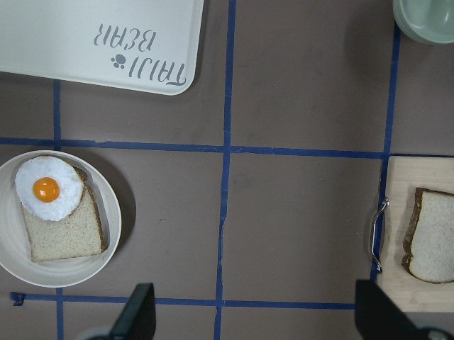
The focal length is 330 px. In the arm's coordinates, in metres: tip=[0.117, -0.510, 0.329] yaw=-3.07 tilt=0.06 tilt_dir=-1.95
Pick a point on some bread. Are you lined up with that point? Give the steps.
Bread: at (428, 260)
Going straight down, the gripper lands at: (231, 196)
Gap right in the image ~ 0.288 m
Gap up in the image ~ -0.101 m
Image right, in the arm's axes = (cos(yaw), sin(yaw)) = (cos(-3.07), sin(-3.07)) = (-0.997, -0.072)
Image up, in the arm's axes = (-sin(yaw), cos(yaw)) = (0.072, -0.997)
Move = gap right * image right + gap up * image up = 0.288 * (-0.997, -0.072) + (-0.101) * (0.072, -0.997) = (-0.294, 0.080) m
New position = tip + move = (0.117, -0.510) + (-0.294, 0.080) = (-0.177, -0.430) m
Distance to move = sqrt((-0.294)**2 + 0.080**2) = 0.305 m
Lined up (within 0.02 m)? 0.305 >= 0.02, so no
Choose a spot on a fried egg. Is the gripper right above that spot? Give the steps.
Fried egg: at (50, 185)
Going straight down, the gripper lands at: (231, 196)
Gap right in the image ~ -0.250 m
Gap up in the image ~ 0.027 m
Image right, in the arm's axes = (cos(yaw), sin(yaw)) = (cos(-3.07), sin(-3.07)) = (-0.997, -0.072)
Image up, in the arm's axes = (-sin(yaw), cos(yaw)) = (0.072, -0.997)
Move = gap right * image right + gap up * image up = -0.250 * (-0.997, -0.072) + 0.027 * (0.072, -0.997) = (0.251, -0.009) m
New position = tip + move = (0.117, -0.510) + (0.251, -0.009) = (0.368, -0.519) m
Distance to move = sqrt(0.251**2 + (-0.009)**2) = 0.251 m
Lined up (within 0.02 m)? 0.251 >= 0.02, so no
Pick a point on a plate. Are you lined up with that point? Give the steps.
Plate: at (59, 273)
Going straight down, the gripper lands at: (231, 196)
Gap right in the image ~ -0.258 m
Gap up in the image ~ -0.107 m
Image right, in the arm's axes = (cos(yaw), sin(yaw)) = (cos(-3.07), sin(-3.07)) = (-0.997, -0.072)
Image up, in the arm's axes = (-sin(yaw), cos(yaw)) = (0.072, -0.997)
Move = gap right * image right + gap up * image up = -0.258 * (-0.997, -0.072) + (-0.107) * (0.072, -0.997) = (0.250, 0.125) m
New position = tip + move = (0.117, -0.510) + (0.250, 0.125) = (0.367, -0.385) m
Distance to move = sqrt(0.250**2 + 0.125**2) = 0.280 m
Lined up (within 0.02 m)? 0.280 >= 0.02, so no
